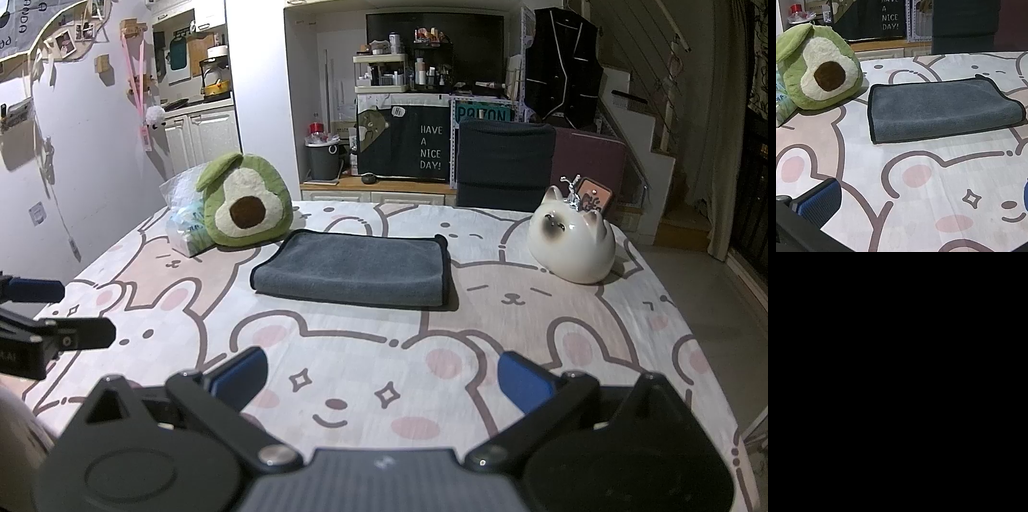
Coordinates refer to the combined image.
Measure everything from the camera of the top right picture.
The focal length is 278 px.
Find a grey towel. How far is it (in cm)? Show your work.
Position in the image: (941, 107)
Opposite edges: (867, 115), (1017, 100)
Apparent size = sqrt((1017 - 867)**2 + (115 - 100)**2) = 151 px
True size ~ 29.8 cm
Depth = focal length * true size / apparent size = 278 * 29.8 / 151 = 54.9 cm
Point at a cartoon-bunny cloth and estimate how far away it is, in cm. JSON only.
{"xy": [933, 180], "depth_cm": 41.5}
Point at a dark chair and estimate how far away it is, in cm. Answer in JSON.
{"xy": [965, 20], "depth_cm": 135.7}
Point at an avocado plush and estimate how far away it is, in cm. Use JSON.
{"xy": [818, 70], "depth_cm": 52.5}
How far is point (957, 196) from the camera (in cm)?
38.9
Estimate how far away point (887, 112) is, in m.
0.533
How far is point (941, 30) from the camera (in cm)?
135.3
